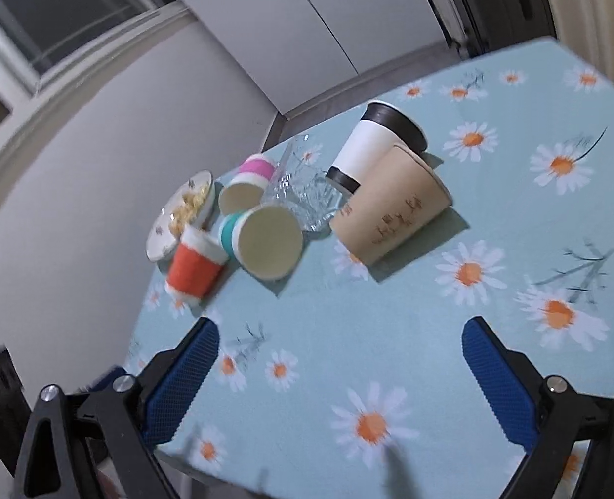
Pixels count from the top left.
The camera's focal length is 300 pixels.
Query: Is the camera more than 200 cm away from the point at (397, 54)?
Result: no
